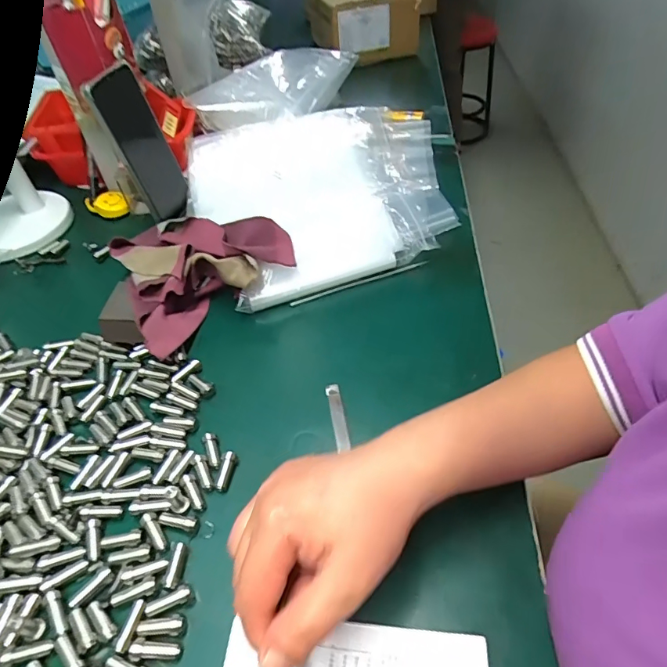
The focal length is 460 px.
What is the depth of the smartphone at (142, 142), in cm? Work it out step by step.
Edges: (103, 72), (176, 217)
Actual size across the line of sight ≈ 18.7 cm
Apparent size = √((176 − 103)² + (217 − 72)²) = 162 px
Depth = focal length × actual size / apparent size = 460 × 18.7 / 162 = 53.1 cm
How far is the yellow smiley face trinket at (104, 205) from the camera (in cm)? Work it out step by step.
Edges: (85, 205), (128, 205)
Actual size across the line of sight ≈ 5.6 cm
Apparent size = 128 − 85 = 43 px
Depth = focal length × actual size / apparent size = 460 × 5.6 / 43 = 59.9 cm
